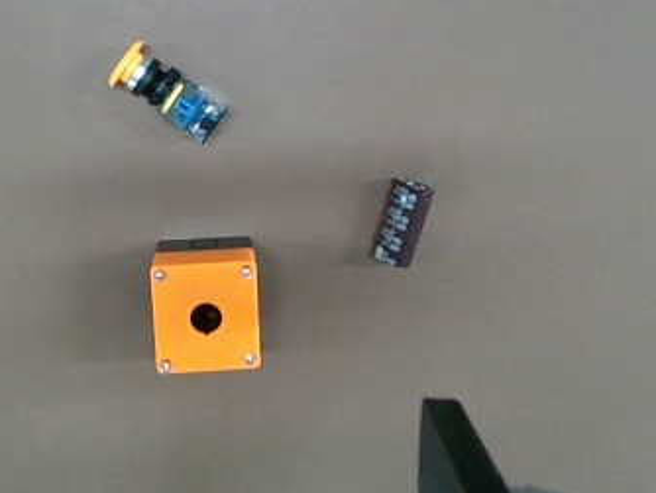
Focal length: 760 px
Robot, how far forward along the gripper's pointing direction is the orange box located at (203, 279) from your fingertips? Answer in cm. No need to be exact.

35

Which way is the orange box from the gripper, left or right?

left

